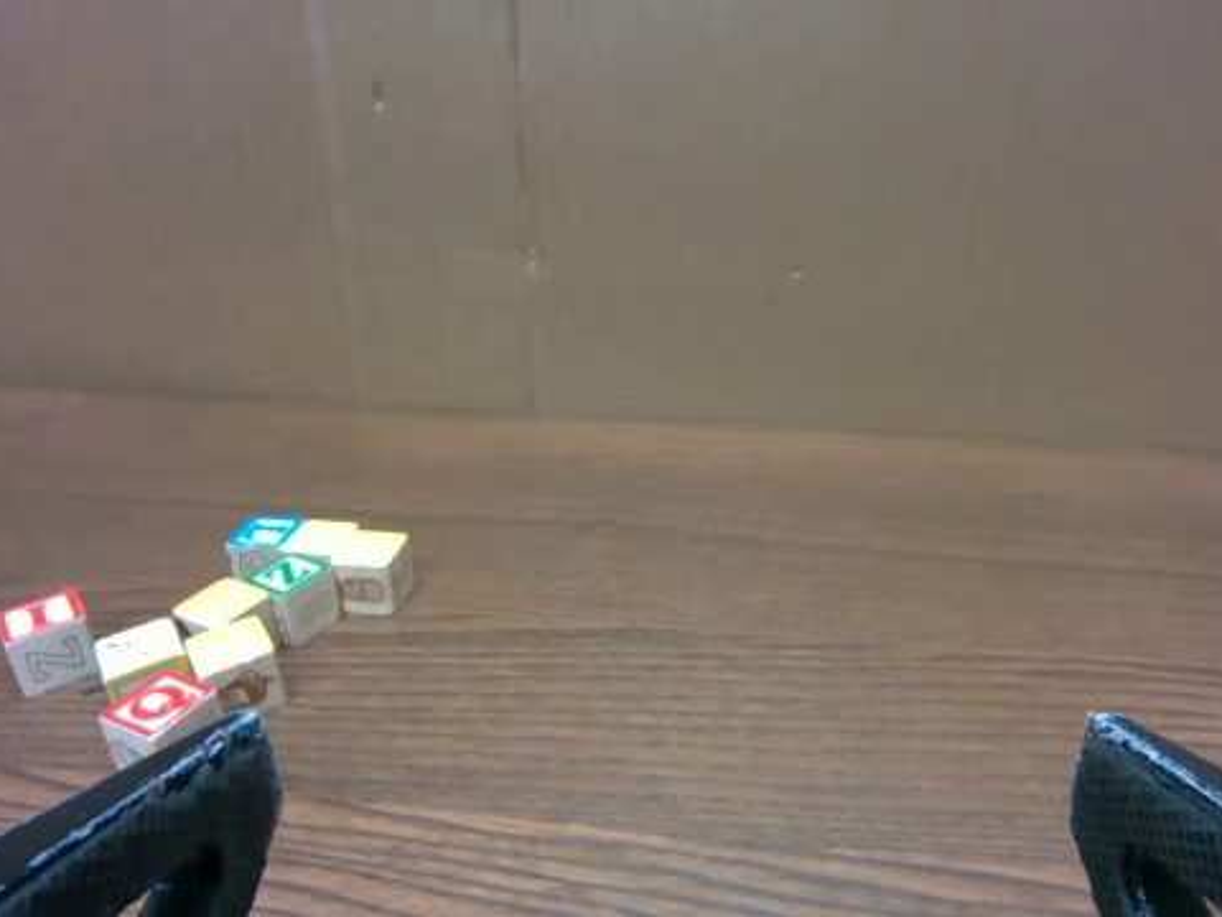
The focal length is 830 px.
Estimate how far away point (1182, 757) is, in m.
0.079
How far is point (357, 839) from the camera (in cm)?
29.9
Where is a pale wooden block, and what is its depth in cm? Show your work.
Position in the image: (47, 635)
Edges: (33, 600), (63, 683)
Apparent span = √((63 − 33)² + (683 − 600)²) = 88 px
Actual span ≈ 4.0 cm
Distance = focal length × actual span ÷ apparent span = 830 × 4.0 ÷ 88 = 37.7 cm
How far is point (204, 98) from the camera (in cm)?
58.2
